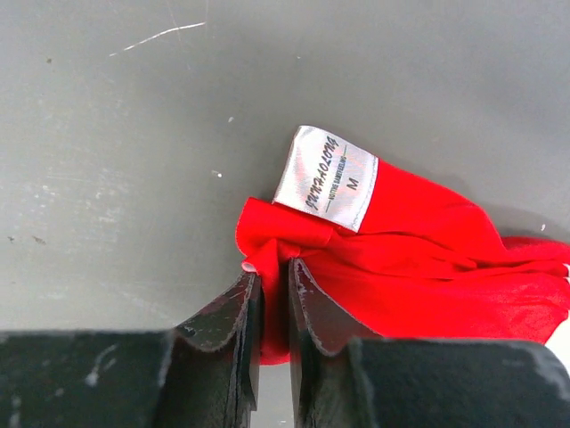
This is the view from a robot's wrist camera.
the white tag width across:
4 centimetres
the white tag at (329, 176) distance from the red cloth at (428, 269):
6 centimetres
